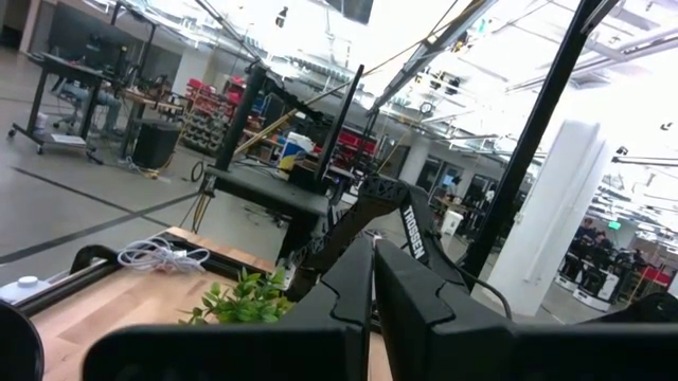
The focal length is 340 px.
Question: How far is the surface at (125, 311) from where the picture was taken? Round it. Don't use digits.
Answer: sixty centimetres

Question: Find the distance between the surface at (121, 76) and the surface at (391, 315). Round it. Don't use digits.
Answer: four hundred ninety-four centimetres

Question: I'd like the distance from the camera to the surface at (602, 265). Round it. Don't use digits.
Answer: four hundred twenty-two centimetres

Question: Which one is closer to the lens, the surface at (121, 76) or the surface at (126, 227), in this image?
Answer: the surface at (126, 227)

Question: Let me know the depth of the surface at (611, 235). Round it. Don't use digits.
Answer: four hundred twenty-eight centimetres

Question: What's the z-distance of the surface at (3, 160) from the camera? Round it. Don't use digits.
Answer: three hundred two centimetres

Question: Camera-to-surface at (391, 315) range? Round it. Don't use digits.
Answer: eight centimetres

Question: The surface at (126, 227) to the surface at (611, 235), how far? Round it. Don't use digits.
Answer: five hundred thirty-five centimetres

